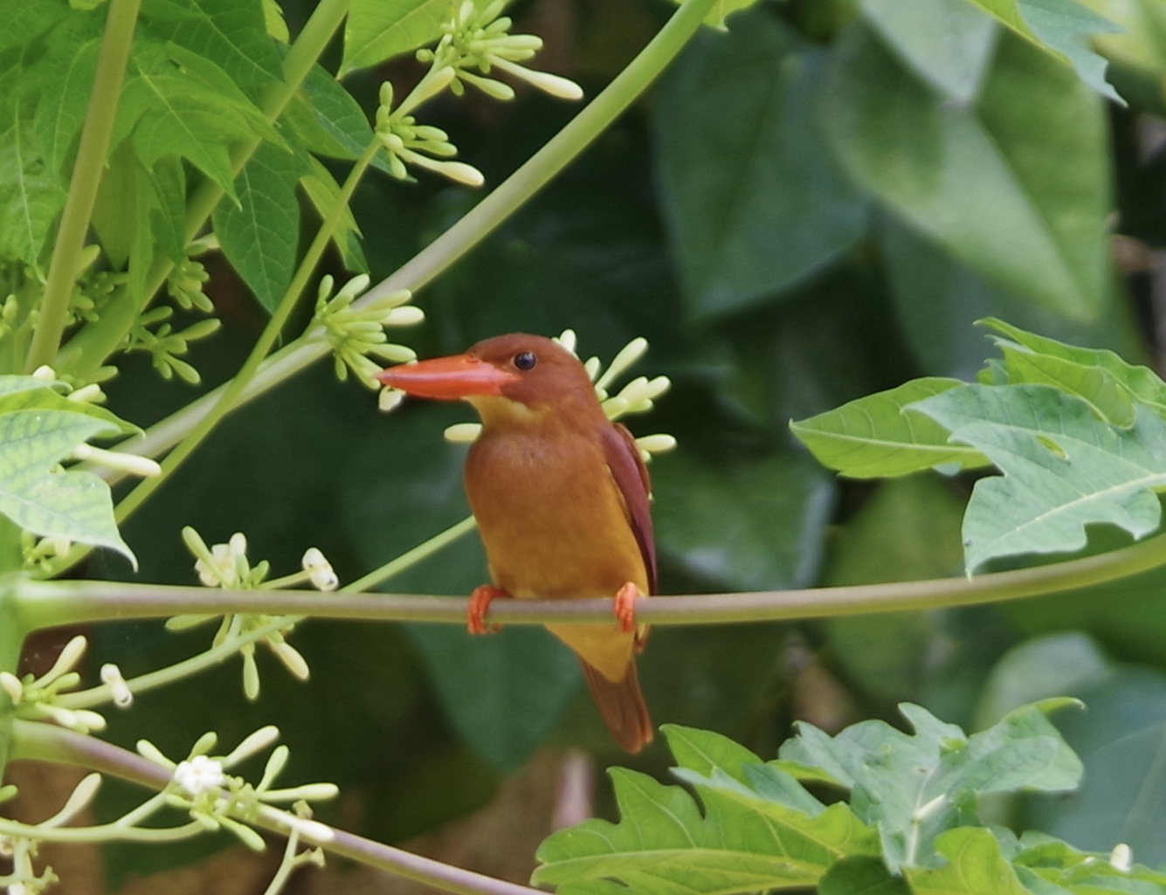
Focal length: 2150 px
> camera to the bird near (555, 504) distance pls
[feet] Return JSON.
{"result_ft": 3.0}
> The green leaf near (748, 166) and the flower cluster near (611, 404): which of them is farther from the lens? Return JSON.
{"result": "green leaf"}
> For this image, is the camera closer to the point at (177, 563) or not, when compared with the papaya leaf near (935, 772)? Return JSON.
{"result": false}
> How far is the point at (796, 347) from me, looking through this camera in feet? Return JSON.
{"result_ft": 4.4}
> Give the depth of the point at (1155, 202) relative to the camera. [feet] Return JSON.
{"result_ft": 4.8}
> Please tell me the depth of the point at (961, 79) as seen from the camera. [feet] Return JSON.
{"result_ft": 3.9}
